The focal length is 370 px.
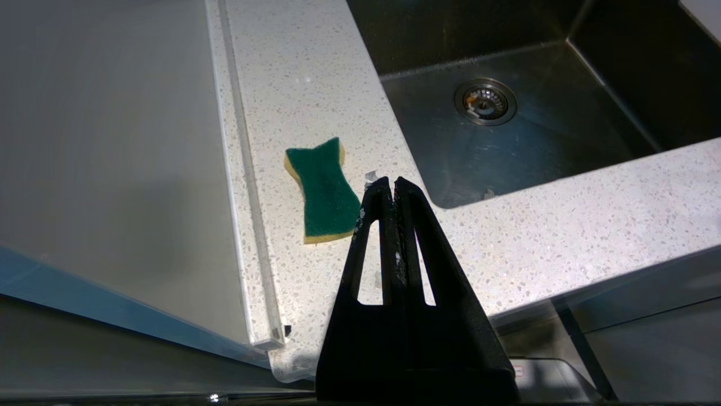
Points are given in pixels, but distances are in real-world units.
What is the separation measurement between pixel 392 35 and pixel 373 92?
28.4cm

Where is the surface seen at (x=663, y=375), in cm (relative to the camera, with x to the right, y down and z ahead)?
(64.5, 35.7, 77.4)

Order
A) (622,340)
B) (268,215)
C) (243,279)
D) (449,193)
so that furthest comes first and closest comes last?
(622,340) → (449,193) → (268,215) → (243,279)

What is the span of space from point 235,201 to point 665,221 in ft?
1.312

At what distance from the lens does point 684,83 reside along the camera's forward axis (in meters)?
0.577

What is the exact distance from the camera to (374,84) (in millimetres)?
429

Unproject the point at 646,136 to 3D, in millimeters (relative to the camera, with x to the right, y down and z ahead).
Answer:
(509, -128, 648)

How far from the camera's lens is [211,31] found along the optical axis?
390mm

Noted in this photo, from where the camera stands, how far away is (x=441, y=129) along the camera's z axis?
675 millimetres

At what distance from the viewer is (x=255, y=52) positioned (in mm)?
445

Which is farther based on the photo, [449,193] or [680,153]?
[449,193]

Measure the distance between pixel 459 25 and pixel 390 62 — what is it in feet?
0.458

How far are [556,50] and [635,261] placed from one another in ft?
1.964

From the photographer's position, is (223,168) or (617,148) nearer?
(223,168)

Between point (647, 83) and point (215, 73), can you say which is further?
point (647, 83)

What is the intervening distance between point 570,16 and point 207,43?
27.66 inches

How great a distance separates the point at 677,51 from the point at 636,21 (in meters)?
0.098

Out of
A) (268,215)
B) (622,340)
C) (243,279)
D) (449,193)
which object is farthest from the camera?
(622,340)

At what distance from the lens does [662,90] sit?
612 mm

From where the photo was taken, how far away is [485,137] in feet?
2.189

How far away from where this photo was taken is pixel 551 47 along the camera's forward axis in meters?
0.763

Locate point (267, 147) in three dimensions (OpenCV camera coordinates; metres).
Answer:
(-0.098, -0.064, 0.386)

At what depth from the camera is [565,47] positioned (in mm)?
765
